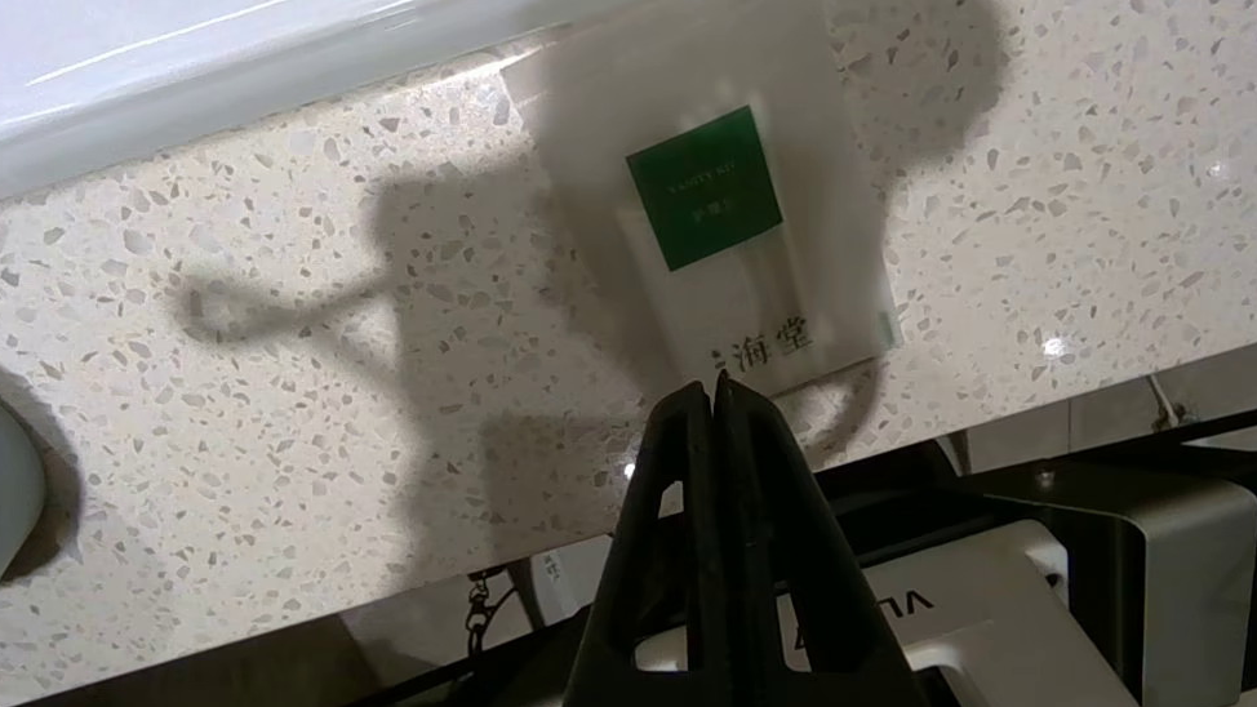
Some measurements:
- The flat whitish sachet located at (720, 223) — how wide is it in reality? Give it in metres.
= 0.029
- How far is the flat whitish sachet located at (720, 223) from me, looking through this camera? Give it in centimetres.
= 19.2
